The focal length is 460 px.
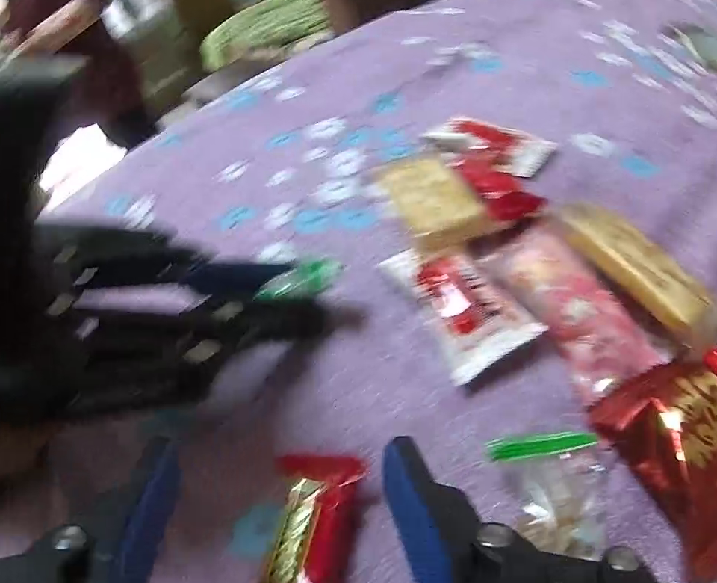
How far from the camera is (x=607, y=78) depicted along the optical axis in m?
0.283

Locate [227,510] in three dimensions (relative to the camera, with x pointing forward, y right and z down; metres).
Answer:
(0.153, -0.047, 0.082)

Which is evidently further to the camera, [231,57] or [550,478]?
[231,57]

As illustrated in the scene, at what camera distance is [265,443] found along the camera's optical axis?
16.9 cm

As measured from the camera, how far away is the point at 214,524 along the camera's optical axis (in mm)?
150

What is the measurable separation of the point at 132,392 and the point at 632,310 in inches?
7.02

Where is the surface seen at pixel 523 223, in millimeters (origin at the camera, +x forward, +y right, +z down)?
(197, 75, -31)

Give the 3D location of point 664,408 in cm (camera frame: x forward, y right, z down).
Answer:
(11.9, 9.9, 3.4)

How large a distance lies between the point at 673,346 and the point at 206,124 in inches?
15.39

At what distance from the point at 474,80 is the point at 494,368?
0.791ft

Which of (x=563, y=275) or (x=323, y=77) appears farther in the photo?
(x=323, y=77)

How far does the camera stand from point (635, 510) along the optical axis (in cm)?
11.8

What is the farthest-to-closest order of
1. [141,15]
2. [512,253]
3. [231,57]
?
[141,15] > [231,57] > [512,253]

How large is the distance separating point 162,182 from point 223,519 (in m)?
0.278

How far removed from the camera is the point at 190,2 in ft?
8.300

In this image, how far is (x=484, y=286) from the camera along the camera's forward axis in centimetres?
17.9

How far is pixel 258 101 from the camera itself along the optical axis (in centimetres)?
38.6

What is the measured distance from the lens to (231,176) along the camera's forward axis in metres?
0.311

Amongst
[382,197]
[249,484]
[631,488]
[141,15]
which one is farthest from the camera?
[141,15]

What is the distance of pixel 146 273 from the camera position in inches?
7.31

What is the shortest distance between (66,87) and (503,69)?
0.322 m

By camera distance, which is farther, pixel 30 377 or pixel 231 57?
pixel 231 57
